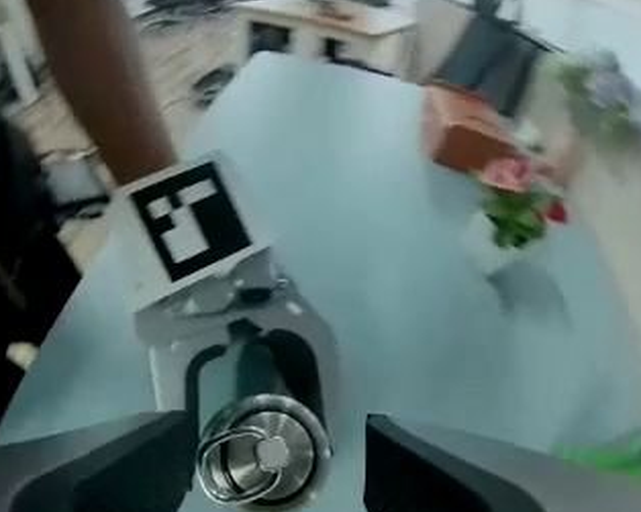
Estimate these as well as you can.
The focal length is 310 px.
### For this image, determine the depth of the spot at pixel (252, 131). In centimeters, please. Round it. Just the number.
49

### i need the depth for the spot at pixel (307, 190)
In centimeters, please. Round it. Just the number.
42

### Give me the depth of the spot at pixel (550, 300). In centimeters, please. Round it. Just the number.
40

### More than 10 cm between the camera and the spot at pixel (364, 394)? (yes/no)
Yes

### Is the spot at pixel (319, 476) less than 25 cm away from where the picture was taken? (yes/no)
Yes

